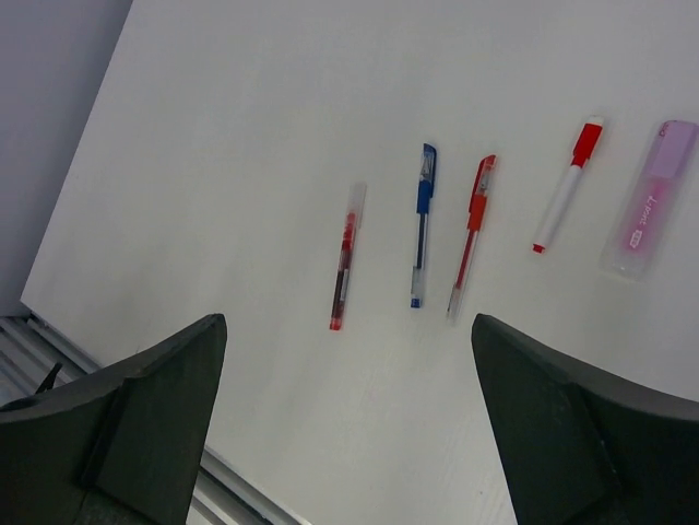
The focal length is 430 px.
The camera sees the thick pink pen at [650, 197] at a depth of 12.0 inches.
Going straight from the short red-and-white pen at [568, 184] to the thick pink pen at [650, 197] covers 2.2 inches.
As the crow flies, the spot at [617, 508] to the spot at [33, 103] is 30.9 inches.
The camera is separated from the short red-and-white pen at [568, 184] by 13.1 inches.
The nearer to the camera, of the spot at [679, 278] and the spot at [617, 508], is the spot at [617, 508].
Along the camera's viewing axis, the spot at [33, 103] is 23.9 inches out.
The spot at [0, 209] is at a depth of 24.4 inches.
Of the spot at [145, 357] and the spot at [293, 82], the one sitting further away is the spot at [293, 82].
